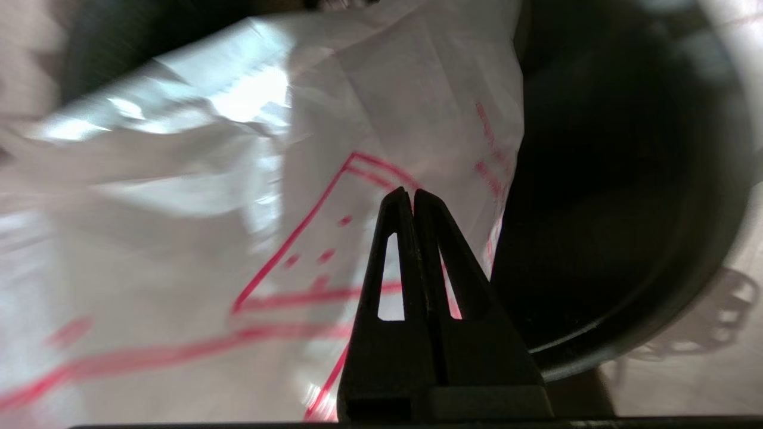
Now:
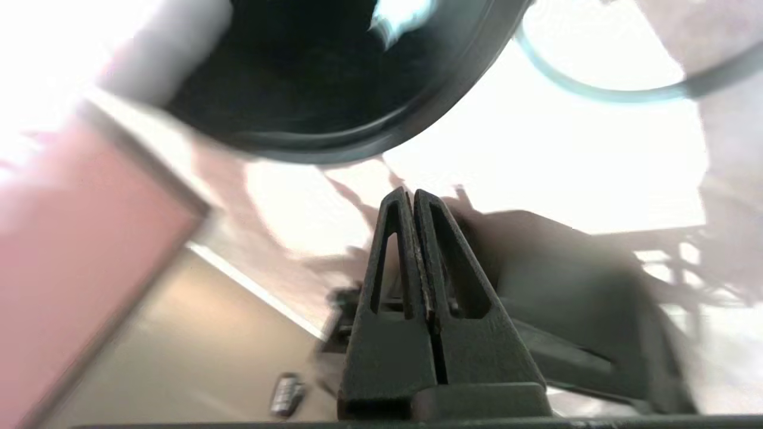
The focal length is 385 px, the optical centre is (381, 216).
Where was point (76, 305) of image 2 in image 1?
out of view
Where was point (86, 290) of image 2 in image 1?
out of view
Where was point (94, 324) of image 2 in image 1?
out of view
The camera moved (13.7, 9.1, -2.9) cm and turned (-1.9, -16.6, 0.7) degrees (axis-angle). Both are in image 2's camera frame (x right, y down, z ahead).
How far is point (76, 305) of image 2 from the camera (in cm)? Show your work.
Same point in image 1: out of view, so can't triangulate
Estimated depth: about 62.5 cm
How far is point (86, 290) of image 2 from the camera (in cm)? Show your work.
Same point in image 1: out of view, so can't triangulate
Estimated depth: about 63.8 cm
